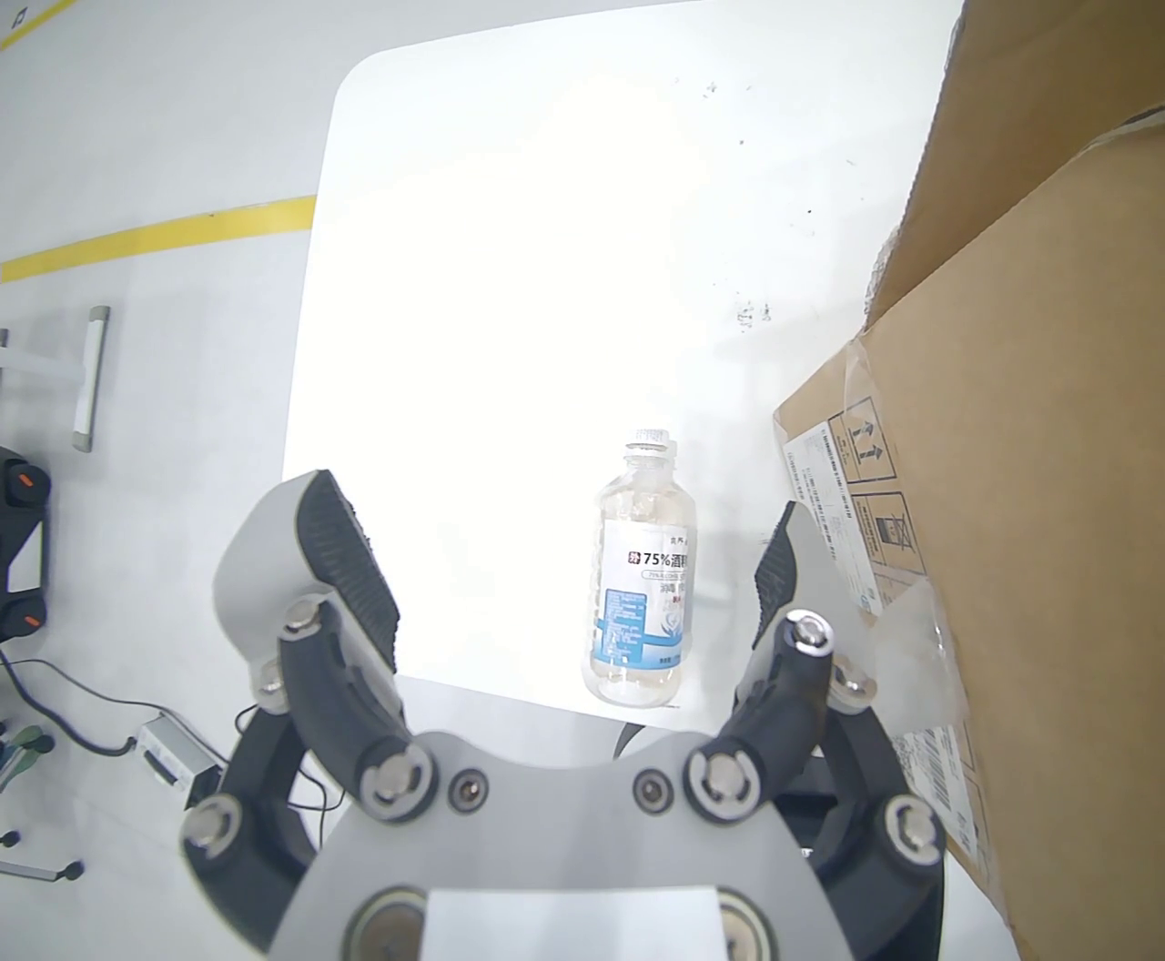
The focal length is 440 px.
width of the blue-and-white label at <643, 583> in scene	5.5 cm
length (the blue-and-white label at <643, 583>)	9.0 cm
